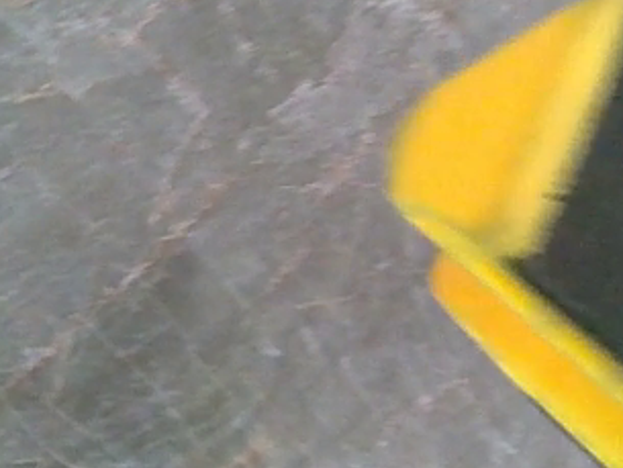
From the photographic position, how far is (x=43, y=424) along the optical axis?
0.500ft

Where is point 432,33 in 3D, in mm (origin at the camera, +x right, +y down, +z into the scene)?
(40, -66, 277)

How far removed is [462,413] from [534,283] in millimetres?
162

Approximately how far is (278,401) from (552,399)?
2.71 inches

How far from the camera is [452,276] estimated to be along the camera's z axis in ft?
0.54

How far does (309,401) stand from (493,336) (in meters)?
0.06

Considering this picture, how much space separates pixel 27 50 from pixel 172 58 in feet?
0.12

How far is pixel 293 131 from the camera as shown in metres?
0.22

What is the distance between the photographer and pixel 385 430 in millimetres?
214

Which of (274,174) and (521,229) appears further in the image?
(274,174)

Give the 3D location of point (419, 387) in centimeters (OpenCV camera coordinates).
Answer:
(3.1, 4.4, 22.8)

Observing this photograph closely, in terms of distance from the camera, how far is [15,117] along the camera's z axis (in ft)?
0.55

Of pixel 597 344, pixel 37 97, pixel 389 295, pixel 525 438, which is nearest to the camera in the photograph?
pixel 597 344

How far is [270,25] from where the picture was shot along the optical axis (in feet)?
0.74

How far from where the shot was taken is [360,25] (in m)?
0.25

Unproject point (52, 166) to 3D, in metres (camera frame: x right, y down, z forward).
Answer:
(-0.054, -0.014, 0.169)

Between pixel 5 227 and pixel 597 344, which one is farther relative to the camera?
pixel 5 227

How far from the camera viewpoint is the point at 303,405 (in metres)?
0.20

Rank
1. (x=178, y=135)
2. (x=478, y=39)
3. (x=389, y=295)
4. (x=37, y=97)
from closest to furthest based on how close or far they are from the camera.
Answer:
(x=37, y=97) < (x=178, y=135) < (x=389, y=295) < (x=478, y=39)

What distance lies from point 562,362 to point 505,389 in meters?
0.11

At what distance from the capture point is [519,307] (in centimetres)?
9.3

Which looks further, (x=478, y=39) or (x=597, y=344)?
(x=478, y=39)

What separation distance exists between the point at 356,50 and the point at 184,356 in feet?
0.38
